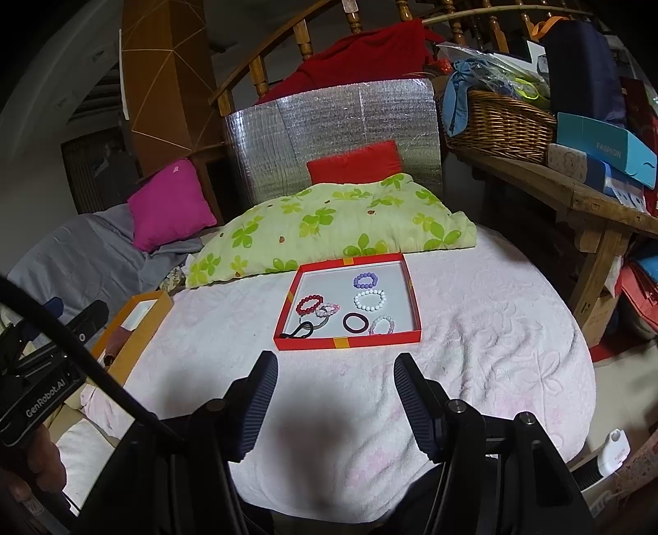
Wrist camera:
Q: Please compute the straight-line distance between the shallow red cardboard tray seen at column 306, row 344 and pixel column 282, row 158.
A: approx. 99.8 cm
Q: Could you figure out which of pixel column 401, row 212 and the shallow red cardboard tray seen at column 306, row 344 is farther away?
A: pixel column 401, row 212
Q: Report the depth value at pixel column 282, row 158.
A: approx. 109.1 cm
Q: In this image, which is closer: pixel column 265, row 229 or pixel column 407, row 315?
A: pixel column 407, row 315
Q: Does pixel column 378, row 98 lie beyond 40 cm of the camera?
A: yes
